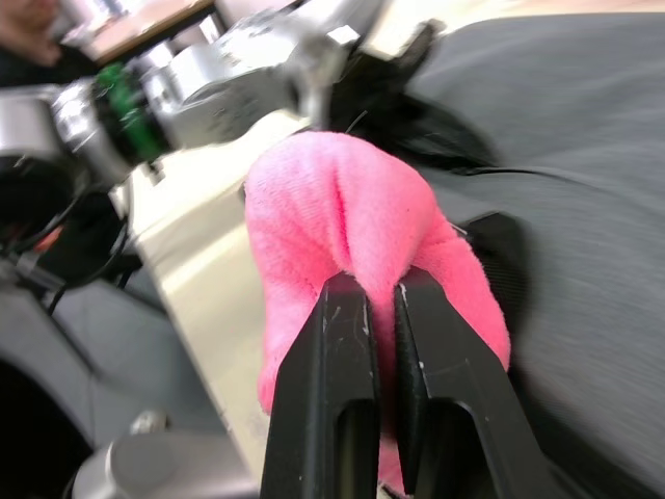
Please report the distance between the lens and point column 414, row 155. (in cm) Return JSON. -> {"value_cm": 23.0}
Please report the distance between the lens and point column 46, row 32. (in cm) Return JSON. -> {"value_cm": 93.2}
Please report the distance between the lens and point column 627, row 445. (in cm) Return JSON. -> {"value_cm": 11.3}
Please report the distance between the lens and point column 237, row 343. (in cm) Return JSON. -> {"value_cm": 25.8}
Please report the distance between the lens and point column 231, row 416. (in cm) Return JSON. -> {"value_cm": 22.0}
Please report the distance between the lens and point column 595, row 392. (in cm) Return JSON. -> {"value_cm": 12.3}
